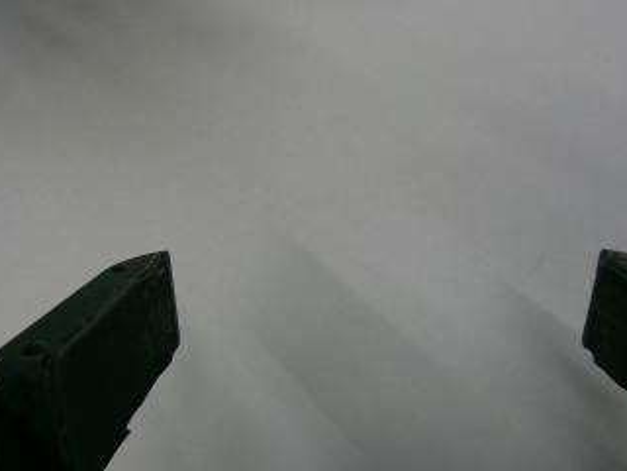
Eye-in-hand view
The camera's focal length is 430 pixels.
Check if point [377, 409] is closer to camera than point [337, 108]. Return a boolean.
true
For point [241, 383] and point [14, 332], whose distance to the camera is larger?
point [14, 332]
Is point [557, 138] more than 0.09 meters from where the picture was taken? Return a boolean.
true
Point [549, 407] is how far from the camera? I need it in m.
about 0.10 meters
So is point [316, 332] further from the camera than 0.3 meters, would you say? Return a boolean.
false
